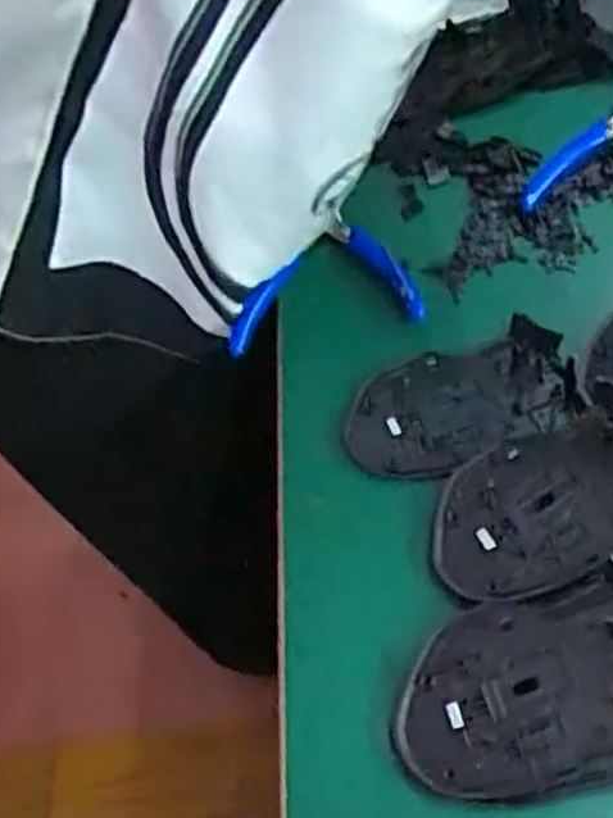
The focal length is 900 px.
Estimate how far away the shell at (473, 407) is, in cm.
44.6
